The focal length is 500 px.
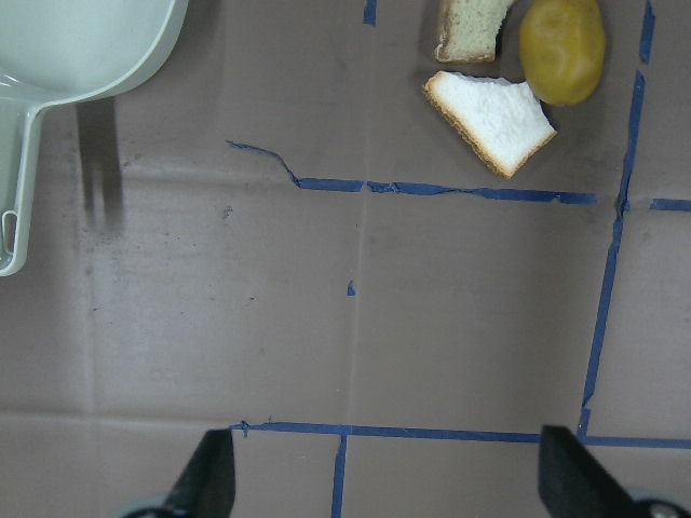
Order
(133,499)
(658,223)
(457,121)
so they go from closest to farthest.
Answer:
(457,121) < (658,223) < (133,499)

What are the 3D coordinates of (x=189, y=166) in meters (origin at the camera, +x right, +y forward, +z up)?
(-0.140, 0.445, 0.082)

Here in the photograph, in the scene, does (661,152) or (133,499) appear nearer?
(661,152)

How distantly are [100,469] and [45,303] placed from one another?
0.177 metres

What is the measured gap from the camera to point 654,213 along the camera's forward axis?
0.457m

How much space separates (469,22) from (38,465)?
0.582m

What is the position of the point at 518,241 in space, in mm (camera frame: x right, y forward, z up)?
(157, 462, 16)

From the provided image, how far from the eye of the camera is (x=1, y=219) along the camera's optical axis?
0.376 meters

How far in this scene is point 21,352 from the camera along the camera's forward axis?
1.570ft

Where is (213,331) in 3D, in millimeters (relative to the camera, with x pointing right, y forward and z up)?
(-128, 476, -69)

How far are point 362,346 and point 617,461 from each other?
0.287m

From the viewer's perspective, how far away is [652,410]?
0.496 meters

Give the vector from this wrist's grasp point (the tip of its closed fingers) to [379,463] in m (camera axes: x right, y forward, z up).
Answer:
(0.020, 0.345, -0.148)

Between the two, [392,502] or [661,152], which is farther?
[392,502]

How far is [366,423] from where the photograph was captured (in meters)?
0.497

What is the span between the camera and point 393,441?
0.500 m

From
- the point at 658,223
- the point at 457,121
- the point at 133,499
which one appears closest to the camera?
the point at 457,121

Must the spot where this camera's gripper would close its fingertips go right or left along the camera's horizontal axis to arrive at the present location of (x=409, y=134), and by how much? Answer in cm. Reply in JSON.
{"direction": "right", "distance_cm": 4.3}

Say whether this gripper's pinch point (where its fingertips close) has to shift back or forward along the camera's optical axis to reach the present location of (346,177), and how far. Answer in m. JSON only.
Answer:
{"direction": "forward", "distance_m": 0.288}

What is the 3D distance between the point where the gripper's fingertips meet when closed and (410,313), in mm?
318

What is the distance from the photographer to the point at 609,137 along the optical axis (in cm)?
44.4

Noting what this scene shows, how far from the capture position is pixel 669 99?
438mm

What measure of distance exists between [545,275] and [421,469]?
0.753 feet

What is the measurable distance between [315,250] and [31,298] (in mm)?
270

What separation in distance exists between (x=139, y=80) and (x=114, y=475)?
1.255ft

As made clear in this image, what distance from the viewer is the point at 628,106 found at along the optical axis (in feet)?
1.440

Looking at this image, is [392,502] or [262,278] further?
[392,502]
